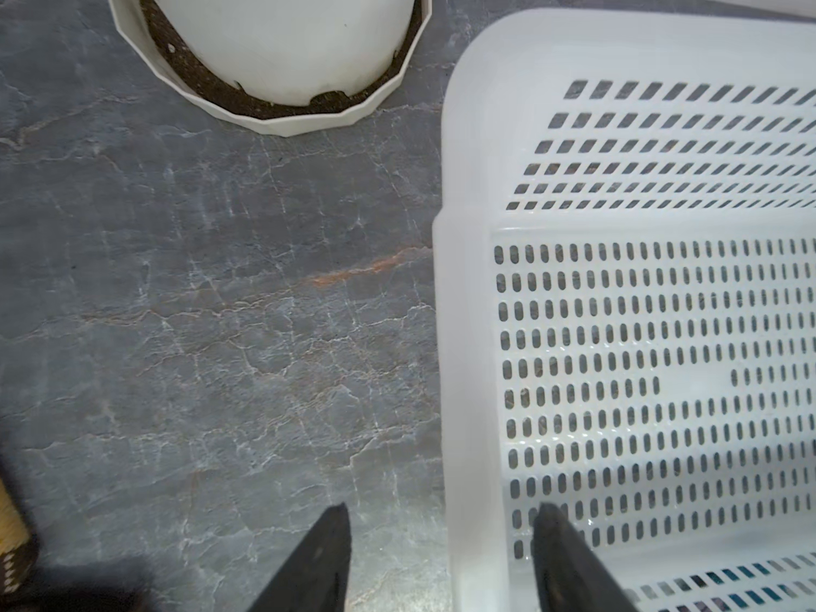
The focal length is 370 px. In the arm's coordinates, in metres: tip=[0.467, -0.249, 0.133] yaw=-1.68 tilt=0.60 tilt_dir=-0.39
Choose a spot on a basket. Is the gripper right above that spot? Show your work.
Basket: at (692, 236)
Spot straight below the gripper: (396, 438)
Gap right in the image ≈ 0.179 m
Gap up in the image ≈ 0.112 m
Image right, in the arm's axes = (cos(yaw), sin(yaw)) = (cos(-1.68), sin(-1.68)) = (-0.109, -0.994)
Image up, in the arm's axes = (-sin(yaw), cos(yaw)) = (0.994, -0.109)
Move = gap right × image right + gap up × image up = 0.179 × (-0.109, -0.994) + 0.112 × (0.994, -0.109) = (0.092, -0.190) m
Target = tip + move = (0.467, -0.249) + (0.092, -0.190) = (0.559, -0.439) m
Distance to move = √(0.092² + (-0.190)²) = 0.211 m
Lined up (within 0.02 m)? 0.211 ≥ 0.02, so no
